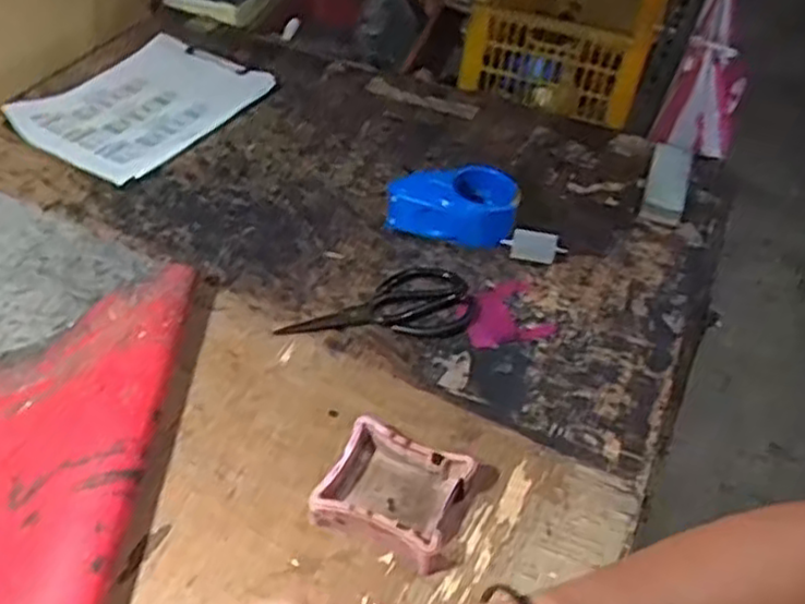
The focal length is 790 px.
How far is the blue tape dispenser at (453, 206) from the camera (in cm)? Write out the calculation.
Opposite edges: (386, 206), (518, 206)
Physical size ≈ 16.3 cm
Apparent size = 518 − 386 = 132 px
Depth = focal length × physical size ÷ apparent size = 790 × 16.3 ÷ 132 = 97.6 cm
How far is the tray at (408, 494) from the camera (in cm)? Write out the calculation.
Opposite edges: (311, 493), (454, 562)
Physical size ≈ 14.3 cm
Apparent size = √((454 − 311)² + (562 − 493)²) = 159 px
Depth = focal length × physical size ÷ apparent size = 790 × 14.3 ÷ 159 = 71.1 cm
